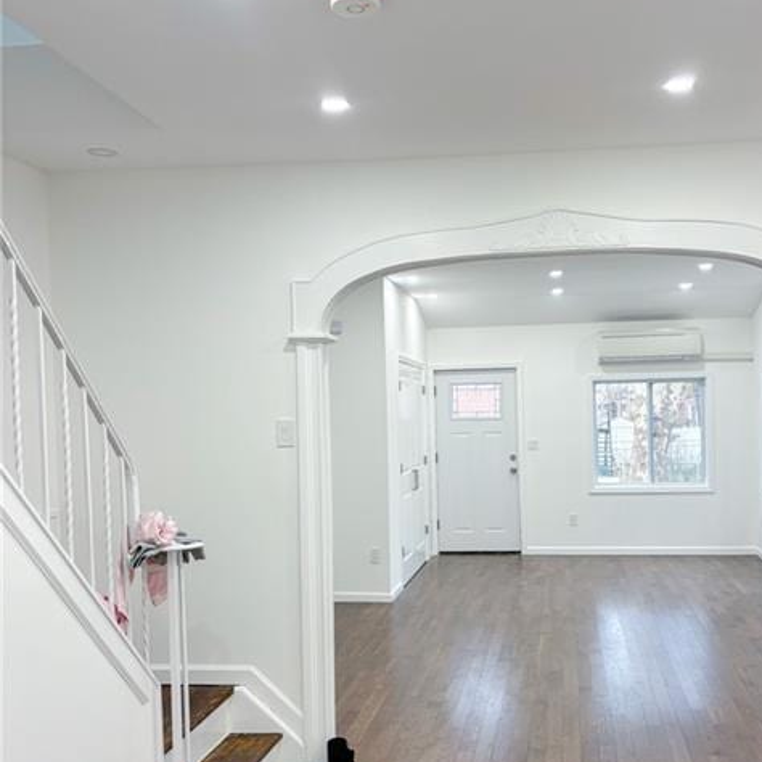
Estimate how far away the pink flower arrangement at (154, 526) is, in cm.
286.9
